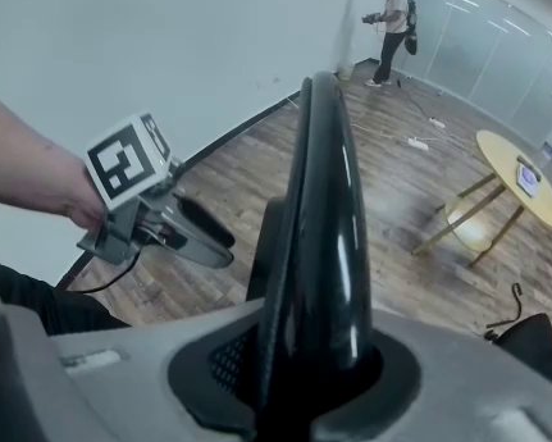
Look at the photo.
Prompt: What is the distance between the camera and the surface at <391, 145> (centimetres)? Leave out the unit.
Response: 148.1

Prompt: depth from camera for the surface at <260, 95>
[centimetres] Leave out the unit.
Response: 148.0

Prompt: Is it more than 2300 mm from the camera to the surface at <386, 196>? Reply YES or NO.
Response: NO.

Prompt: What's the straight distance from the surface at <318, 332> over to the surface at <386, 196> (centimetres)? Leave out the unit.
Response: 137.1

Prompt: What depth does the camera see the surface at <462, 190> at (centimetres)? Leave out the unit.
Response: 120.7

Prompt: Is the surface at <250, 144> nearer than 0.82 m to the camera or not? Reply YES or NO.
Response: NO.

